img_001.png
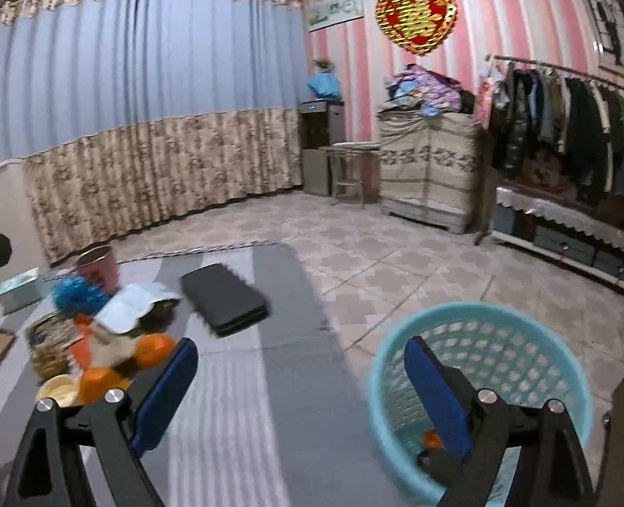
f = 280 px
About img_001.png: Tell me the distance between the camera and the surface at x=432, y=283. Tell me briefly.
Roughly 128.6 cm from the viewpoint.
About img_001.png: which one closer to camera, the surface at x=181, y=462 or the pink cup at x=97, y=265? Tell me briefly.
Pretty sure it's the surface at x=181, y=462.
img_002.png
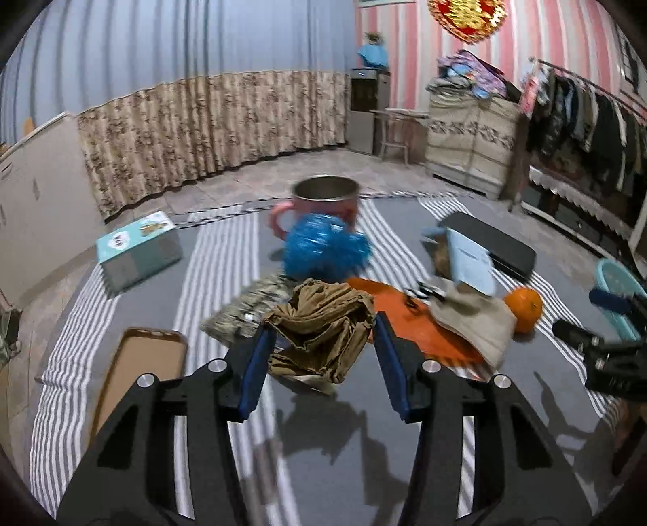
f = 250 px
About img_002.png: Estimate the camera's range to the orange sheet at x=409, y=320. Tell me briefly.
That's 20.4 cm.
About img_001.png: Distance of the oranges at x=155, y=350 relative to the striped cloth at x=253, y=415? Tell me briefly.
Looks like 11.7 cm.
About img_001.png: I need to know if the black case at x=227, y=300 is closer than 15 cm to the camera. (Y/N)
N
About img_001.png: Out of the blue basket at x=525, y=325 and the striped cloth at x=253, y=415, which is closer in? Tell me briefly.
Pretty sure it's the striped cloth.
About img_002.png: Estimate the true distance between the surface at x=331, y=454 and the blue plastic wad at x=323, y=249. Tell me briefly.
~15.7 cm
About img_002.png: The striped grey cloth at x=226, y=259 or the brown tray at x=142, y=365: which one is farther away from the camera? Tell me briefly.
The farther one is the striped grey cloth.
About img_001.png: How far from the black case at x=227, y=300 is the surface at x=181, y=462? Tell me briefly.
Roughly 21.6 cm in a straight line.
